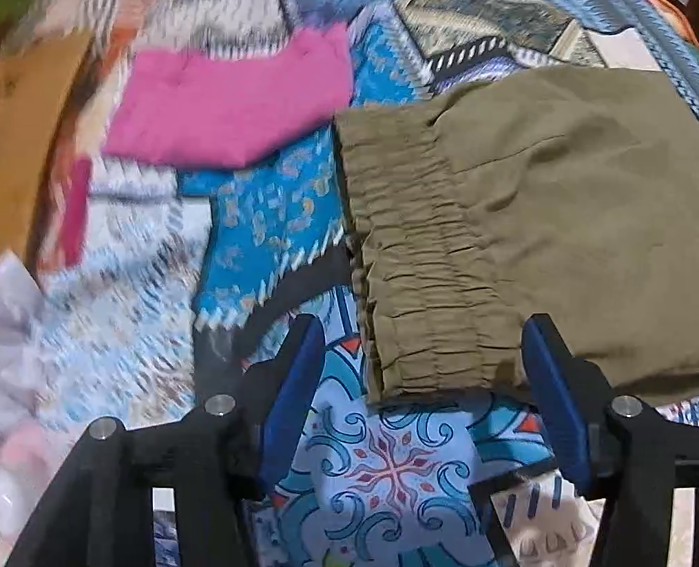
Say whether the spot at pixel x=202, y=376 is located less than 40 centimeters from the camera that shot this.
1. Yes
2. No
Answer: 1
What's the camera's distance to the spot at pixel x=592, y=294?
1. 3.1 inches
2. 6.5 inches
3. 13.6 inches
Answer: 2
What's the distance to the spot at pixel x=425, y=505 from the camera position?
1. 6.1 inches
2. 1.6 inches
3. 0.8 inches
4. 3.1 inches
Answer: 1
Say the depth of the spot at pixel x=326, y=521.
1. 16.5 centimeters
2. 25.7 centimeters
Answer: 1
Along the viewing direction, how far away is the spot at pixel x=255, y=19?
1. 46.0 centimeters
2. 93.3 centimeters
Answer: 1
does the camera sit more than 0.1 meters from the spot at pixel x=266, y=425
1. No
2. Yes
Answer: 1
